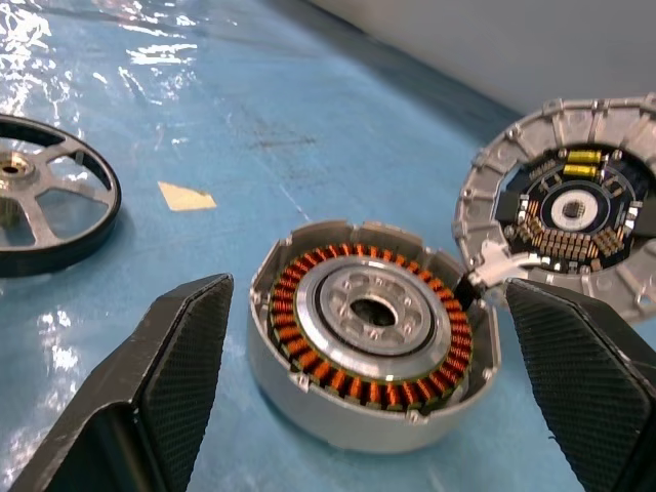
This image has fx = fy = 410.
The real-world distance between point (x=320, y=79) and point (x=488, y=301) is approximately fourteen inches.
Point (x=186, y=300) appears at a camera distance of three inches.
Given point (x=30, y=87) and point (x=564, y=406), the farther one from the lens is point (x=30, y=87).
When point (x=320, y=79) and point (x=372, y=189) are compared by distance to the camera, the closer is point (x=372, y=189).
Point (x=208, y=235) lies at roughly eight inches from the camera.
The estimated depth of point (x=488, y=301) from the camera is six inches.
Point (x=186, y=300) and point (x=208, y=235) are five inches apart.
